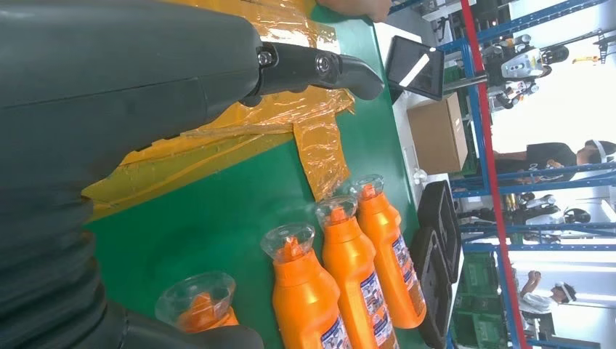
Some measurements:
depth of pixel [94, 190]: 254 mm.
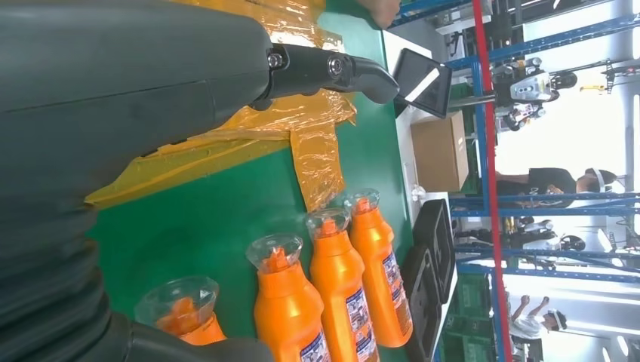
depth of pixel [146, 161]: 302 mm.
